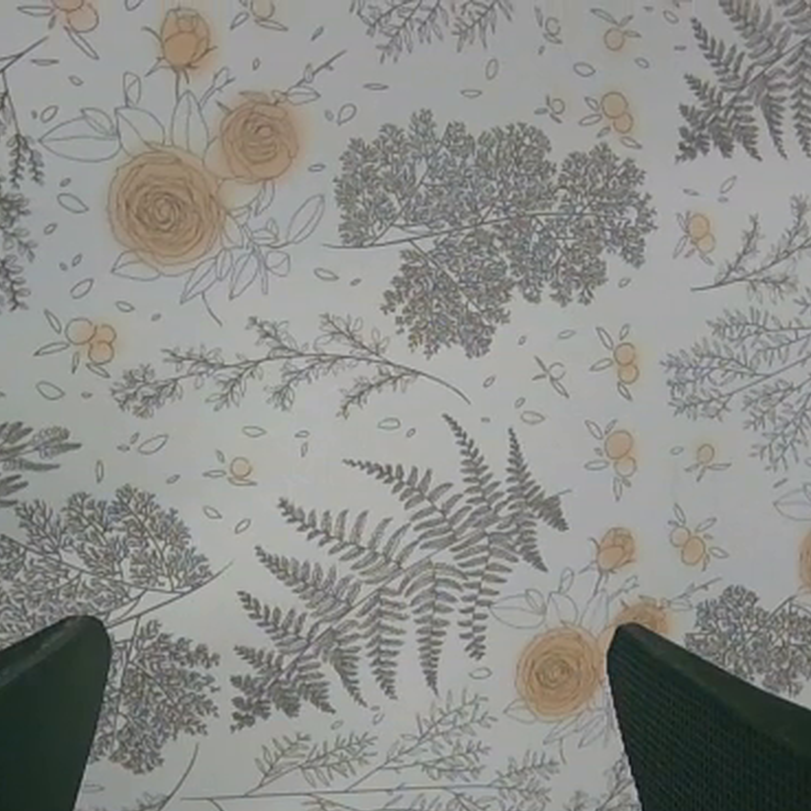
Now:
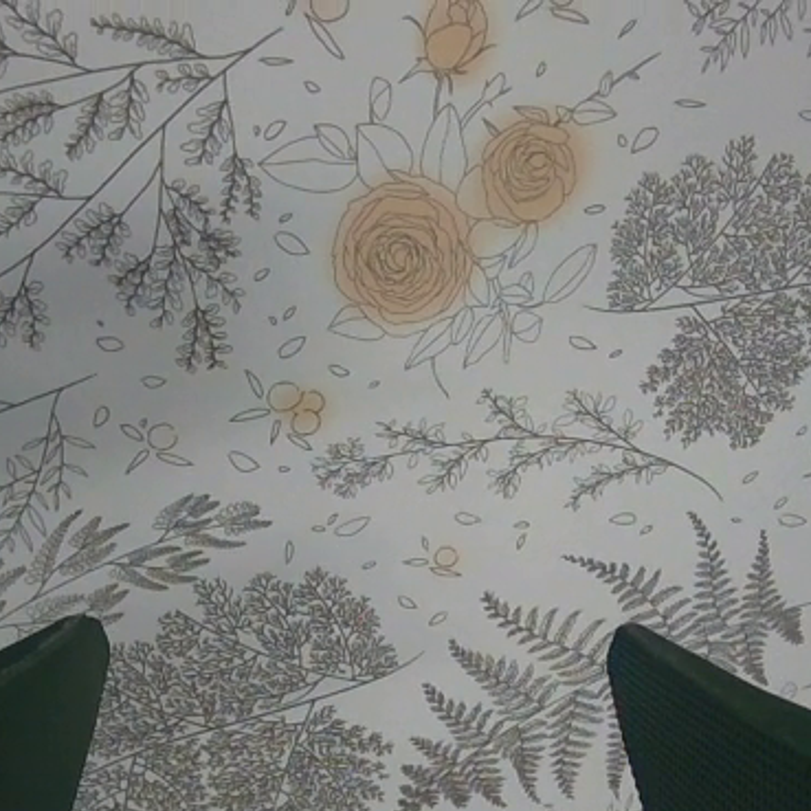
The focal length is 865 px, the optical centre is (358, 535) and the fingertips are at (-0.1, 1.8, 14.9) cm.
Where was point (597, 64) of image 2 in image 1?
[299, 59]
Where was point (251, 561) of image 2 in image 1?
[66, 482]
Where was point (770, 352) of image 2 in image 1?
[481, 276]
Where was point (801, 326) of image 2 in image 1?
[501, 254]
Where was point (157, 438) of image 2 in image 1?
out of view
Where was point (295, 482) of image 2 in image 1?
[98, 406]
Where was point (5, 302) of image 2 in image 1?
out of view
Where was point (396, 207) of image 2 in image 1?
[156, 171]
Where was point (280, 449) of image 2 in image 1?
[81, 377]
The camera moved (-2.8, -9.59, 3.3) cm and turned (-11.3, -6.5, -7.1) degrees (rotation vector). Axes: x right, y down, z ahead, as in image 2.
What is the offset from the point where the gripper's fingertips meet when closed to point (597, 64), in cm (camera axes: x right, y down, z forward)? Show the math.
Same point in image 1: (299, 59)
Lens distortion: small
Corrected for the turn = (299, 59) rotated by (11.3, 6.5, 7.1) degrees = (476, -193)
Shift in y = -193 - 64 = -257 px
Pixels from centre = -193 - 535 = -728 px
Depth = (focal length * move down - pixels from centre * move ahead) / shift = (865 * (-9.59) - (-728) * 3.3) / (-257) = (-8295.35 - (-2402.4)) / (-257) = -5892.95 / (-257) = 22.9 cm
Right of the camera ≈ 6.4 cm
Down from the camera ≈ -12.6 cm
Offset = (right, down, depth) - fingertips = (6.4, -12.6, 22.9) - (-0.1, 1.8, 14.9) = (6.5, -14.4, 8.0) cm
Would closing now pinch that exact spot? no
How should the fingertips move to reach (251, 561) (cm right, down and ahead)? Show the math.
Same point in image 1: (66, 482)
Lens distortion: small
Corrected for the turn = (66, 482) rotated by (11.3, 6.5, 7.1) degrees = (183, 281)
Shift in y = 281 - 561 = -280 px
Pixels from centre = 281 - 535 = -254 px
Depth = (focal length * move down - pixels from centre * move ahead) / shift = (865 * (-9.59) - (-254) * 3.3) / (-280) = (-8295.35 - (-838.2)) / (-280) = -7457.15 / (-280) = 26.6 cm
Right of the camera = (x - centre x) * depth / focal length = (251 - 358) * 26.6 / 865 = -3.3 cm
Down from the camera = (y - centre y) * depth / focal length = (561 - 535) * 26.6 / 865 = 0.8 cm
Offset = (right, down, depth) - fingertips = (-3.3, 0.8, 26.6) - (-0.1, 1.8, 14.9) = (-3.2, -1.0, 11.7) cm
Would closing now pinch that exact spot? no
